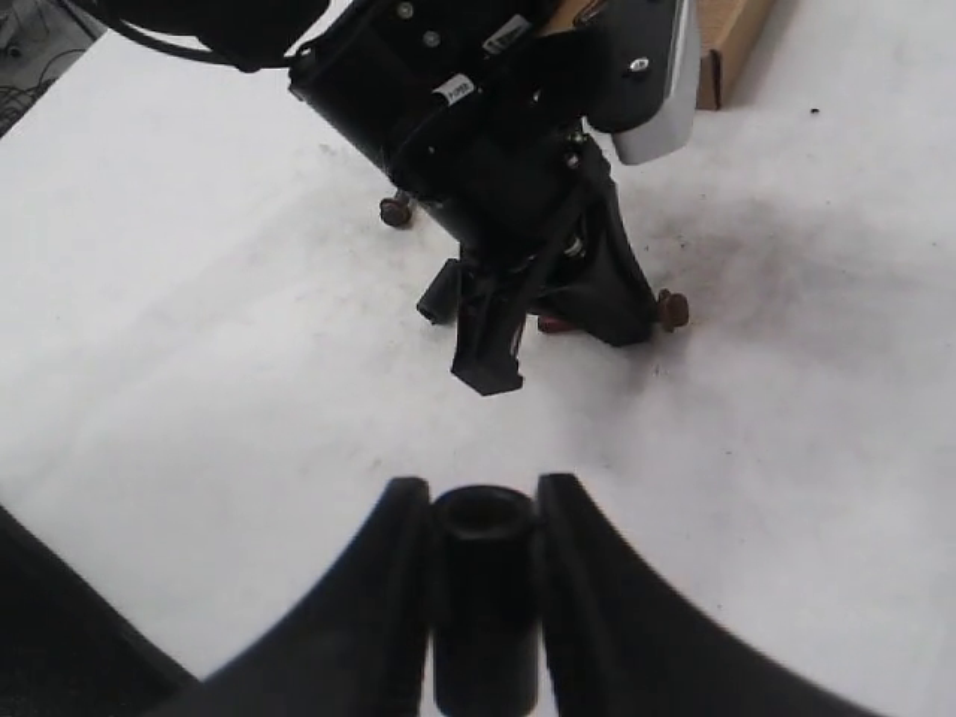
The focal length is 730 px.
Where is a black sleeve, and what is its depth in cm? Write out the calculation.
Location: (481, 599)
Edge pixels: (435, 601), (537, 601)
Apparent span = 537 - 435 = 102 px
Actual span ≈ 1.5 cm
Depth = focal length × actual span / apparent span = 730 × 1.5 / 102 = 10.7 cm
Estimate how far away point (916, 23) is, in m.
0.391
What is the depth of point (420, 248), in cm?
43.0
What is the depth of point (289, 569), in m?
0.350
